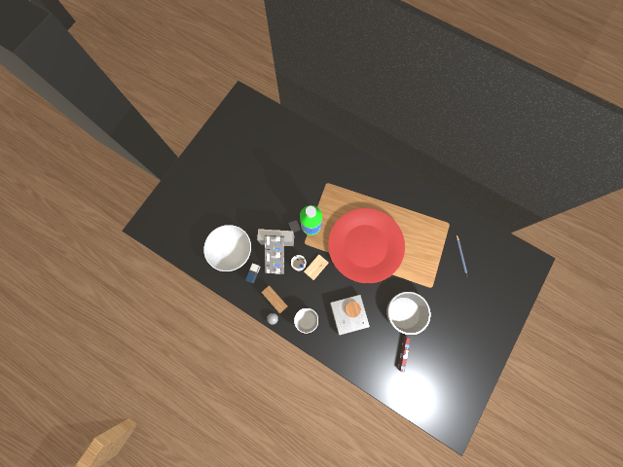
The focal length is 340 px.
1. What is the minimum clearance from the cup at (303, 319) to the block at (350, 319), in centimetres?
4.8 centimeters
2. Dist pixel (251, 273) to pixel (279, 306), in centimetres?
13.4 centimeters
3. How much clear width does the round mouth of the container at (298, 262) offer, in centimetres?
3.8 centimeters
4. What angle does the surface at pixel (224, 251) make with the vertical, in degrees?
89°
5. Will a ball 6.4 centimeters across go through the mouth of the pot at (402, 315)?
yep
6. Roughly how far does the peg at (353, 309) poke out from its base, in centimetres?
1.3 centimeters
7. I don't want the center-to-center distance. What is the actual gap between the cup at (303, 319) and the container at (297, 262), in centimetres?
11.7 centimeters
